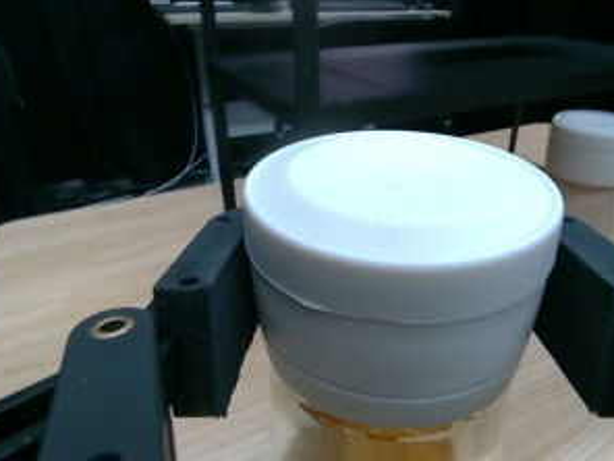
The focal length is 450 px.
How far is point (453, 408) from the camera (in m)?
0.070
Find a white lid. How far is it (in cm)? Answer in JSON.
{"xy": [596, 138], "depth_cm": 27.9}
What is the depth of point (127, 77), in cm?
186.0
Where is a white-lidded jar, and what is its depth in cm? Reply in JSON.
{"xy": [403, 221], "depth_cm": 6.7}
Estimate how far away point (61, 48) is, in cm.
172.2
